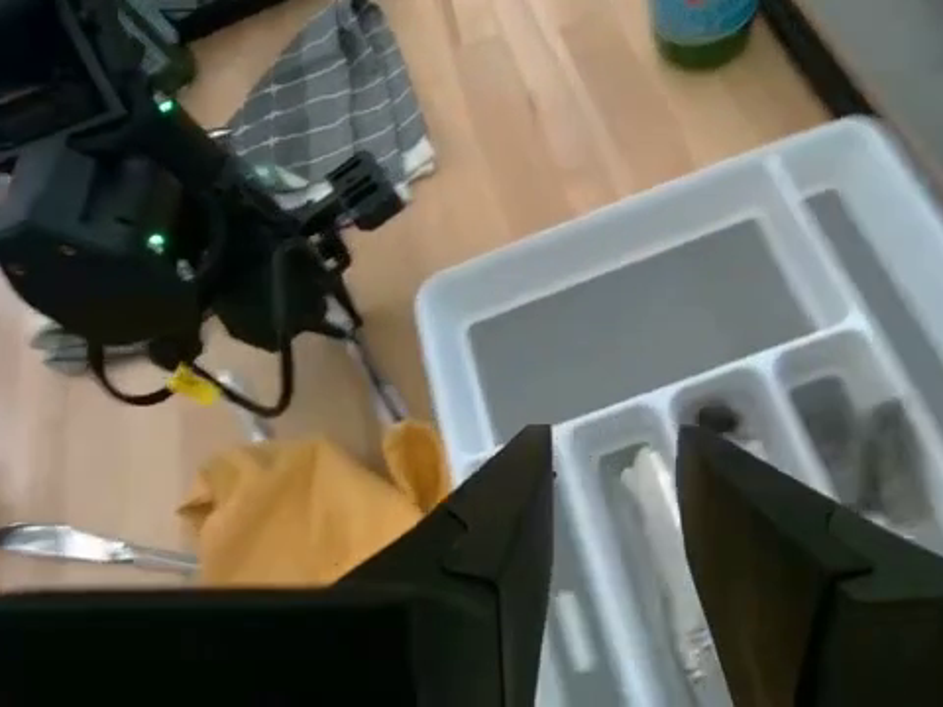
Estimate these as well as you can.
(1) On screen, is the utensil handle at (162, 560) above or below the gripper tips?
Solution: below
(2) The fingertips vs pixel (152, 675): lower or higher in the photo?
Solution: higher
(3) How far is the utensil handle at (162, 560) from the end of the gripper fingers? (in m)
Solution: approximately 0.442m
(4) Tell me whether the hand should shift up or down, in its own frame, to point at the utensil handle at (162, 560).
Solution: down
